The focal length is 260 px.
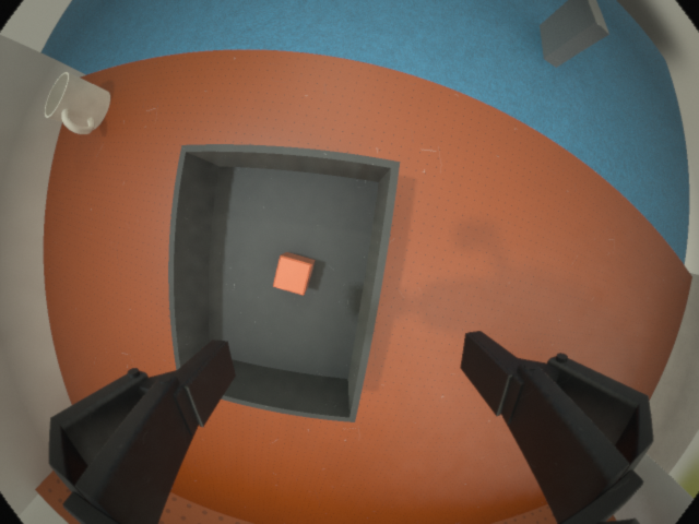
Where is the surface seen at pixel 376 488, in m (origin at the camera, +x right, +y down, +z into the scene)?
(0.045, 0.379, 0.317)

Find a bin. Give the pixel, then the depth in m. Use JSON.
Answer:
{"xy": [241, 258], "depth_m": 0.254}

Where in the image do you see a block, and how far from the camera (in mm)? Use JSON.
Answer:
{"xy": [293, 273], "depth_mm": 227}

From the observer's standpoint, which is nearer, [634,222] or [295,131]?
[295,131]

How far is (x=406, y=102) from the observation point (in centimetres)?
23.7

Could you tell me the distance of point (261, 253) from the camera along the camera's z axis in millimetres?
254

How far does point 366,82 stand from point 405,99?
0.152 feet

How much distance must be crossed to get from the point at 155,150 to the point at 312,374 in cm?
33.1

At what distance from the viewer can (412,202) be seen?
0.831 ft

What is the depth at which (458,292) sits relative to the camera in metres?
0.268

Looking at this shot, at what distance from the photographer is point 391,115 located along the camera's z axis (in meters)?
0.239

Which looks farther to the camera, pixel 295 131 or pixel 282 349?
pixel 282 349

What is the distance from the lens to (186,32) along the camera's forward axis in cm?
94.5

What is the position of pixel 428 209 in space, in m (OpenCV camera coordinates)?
(0.081, -0.054, 0.255)

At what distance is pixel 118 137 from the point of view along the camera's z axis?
0.227 meters

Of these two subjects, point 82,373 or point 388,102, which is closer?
point 388,102

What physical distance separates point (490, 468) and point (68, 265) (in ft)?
2.711

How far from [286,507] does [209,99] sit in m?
0.659

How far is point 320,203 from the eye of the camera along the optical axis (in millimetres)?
248
